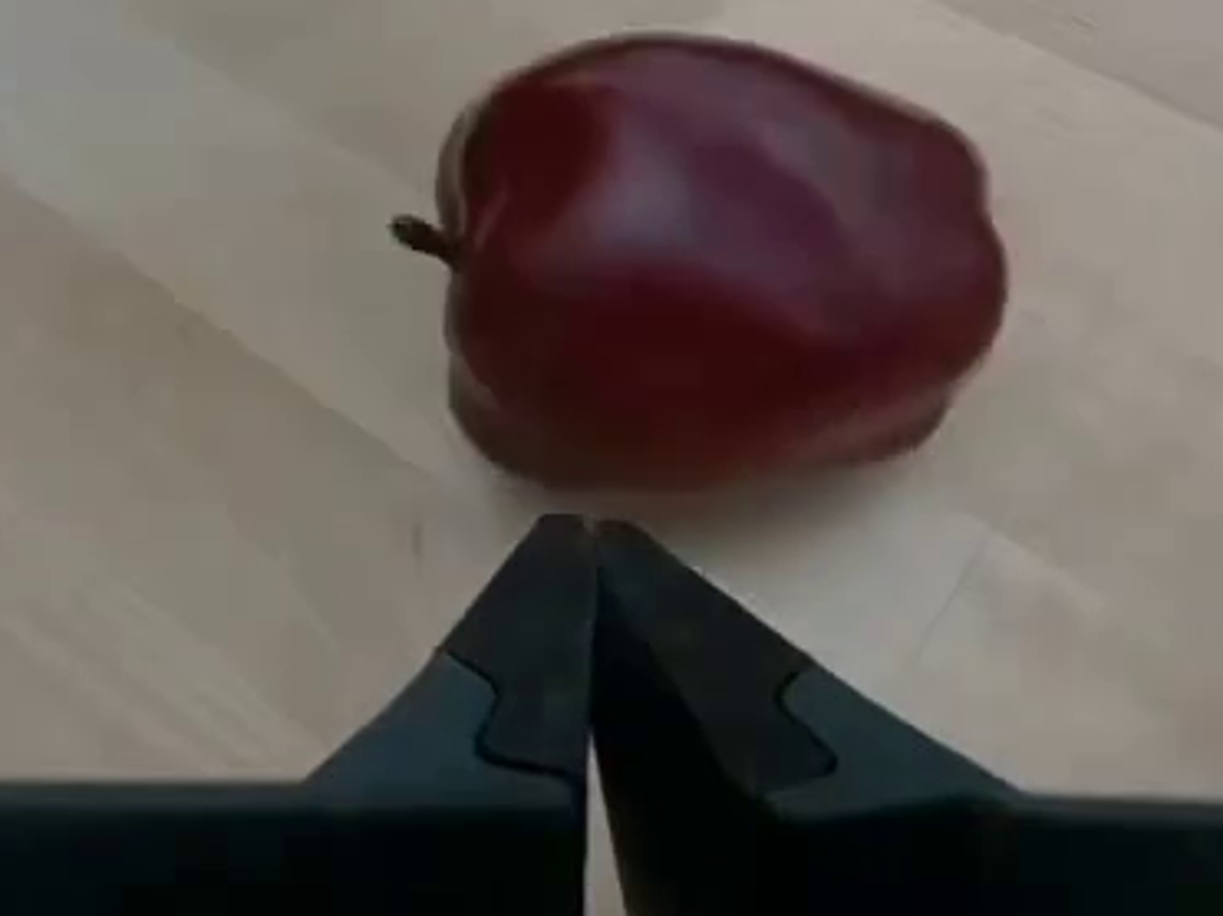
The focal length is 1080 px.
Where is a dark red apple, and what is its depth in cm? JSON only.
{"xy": [713, 238], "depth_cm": 14.9}
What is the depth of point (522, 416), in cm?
15.8
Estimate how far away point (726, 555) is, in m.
0.186
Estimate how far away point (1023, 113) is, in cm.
21.2
